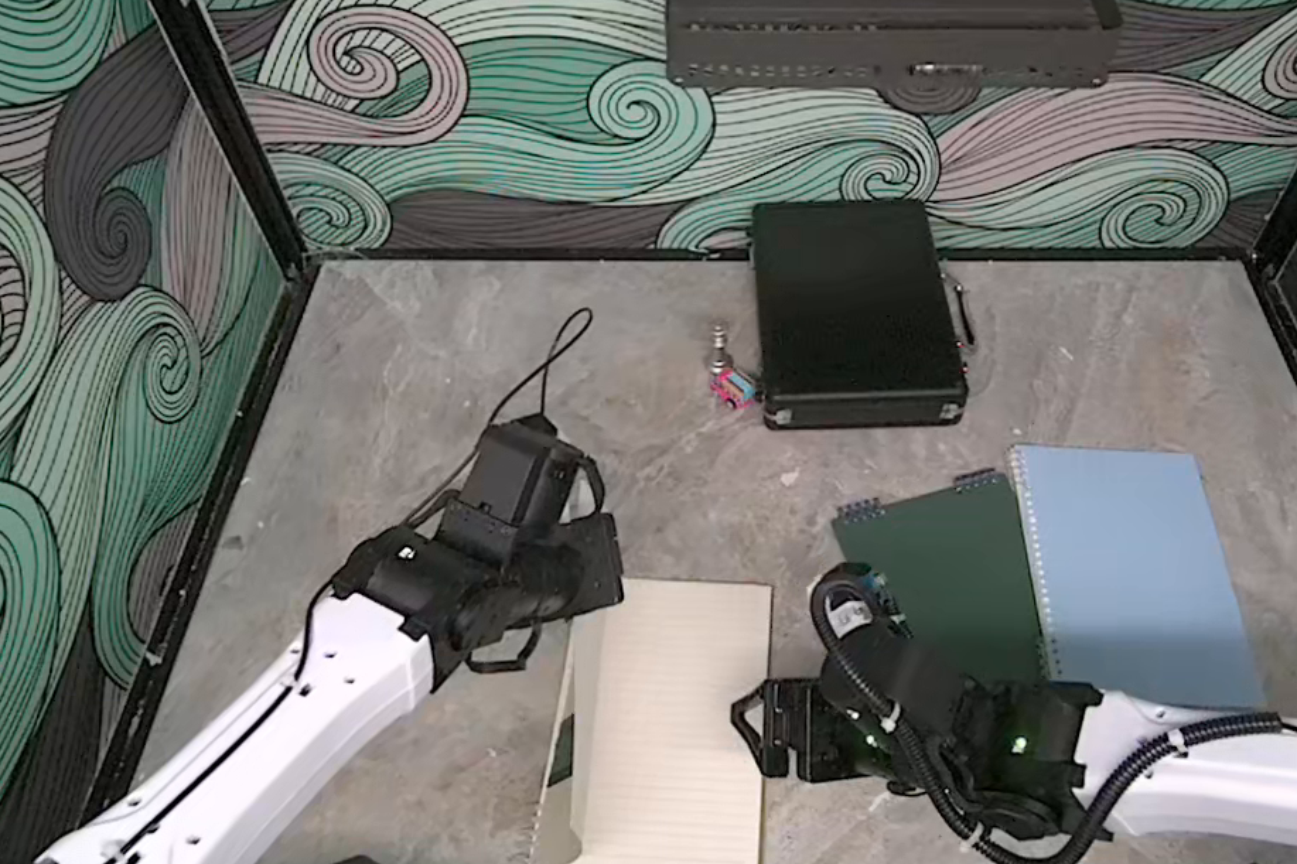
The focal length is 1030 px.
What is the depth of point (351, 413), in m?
1.095
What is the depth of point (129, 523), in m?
0.957
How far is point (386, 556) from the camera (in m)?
0.571
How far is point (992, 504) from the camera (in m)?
1.017
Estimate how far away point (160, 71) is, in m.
1.007
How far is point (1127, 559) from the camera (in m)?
0.972
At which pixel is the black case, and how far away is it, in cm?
(852, 301), 111.8 cm
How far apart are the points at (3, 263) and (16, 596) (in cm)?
26.0
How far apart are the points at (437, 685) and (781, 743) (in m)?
0.263
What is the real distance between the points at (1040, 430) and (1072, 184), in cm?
32.1
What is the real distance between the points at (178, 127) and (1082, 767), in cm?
100.2
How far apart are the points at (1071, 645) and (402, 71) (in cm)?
87.8
